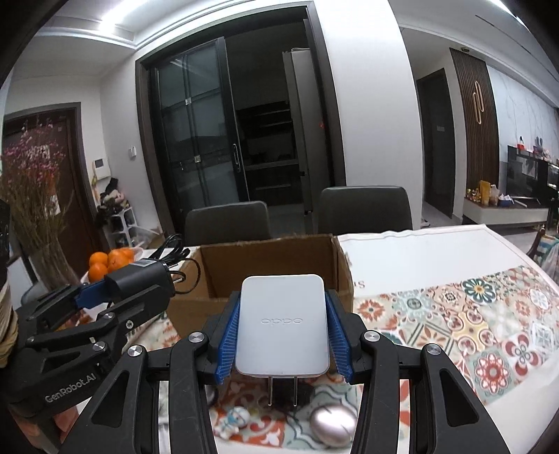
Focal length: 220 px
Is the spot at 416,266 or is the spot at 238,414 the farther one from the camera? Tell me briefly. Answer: The farther one is the spot at 416,266.
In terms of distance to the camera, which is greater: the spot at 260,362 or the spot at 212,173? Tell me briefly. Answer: The spot at 212,173 is the more distant one.
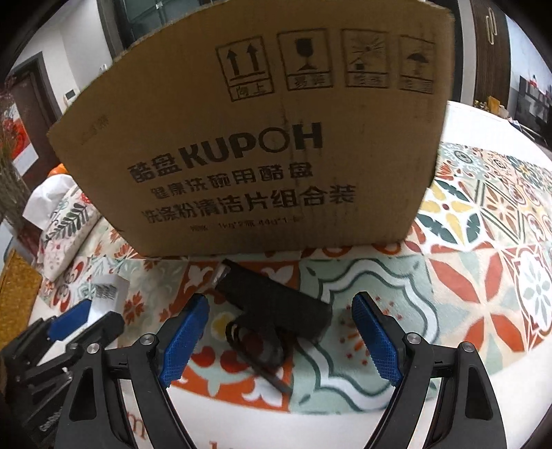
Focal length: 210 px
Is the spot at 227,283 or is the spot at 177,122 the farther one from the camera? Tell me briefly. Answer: The farther one is the spot at 227,283.
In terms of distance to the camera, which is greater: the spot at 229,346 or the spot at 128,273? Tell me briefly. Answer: The spot at 128,273 is the more distant one.
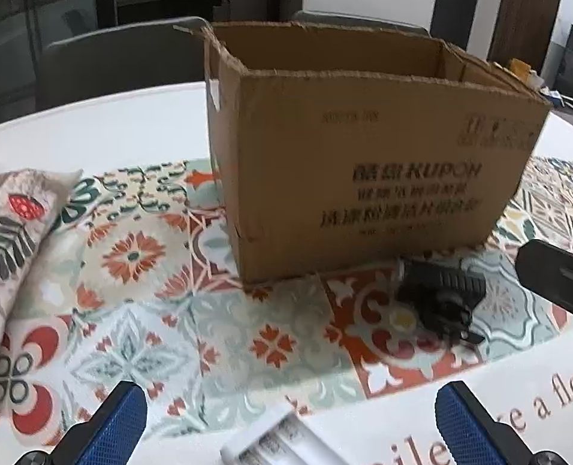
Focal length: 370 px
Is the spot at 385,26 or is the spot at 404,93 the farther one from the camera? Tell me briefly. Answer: The farther one is the spot at 385,26.
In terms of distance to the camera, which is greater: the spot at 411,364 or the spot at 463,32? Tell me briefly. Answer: The spot at 463,32 is the more distant one.
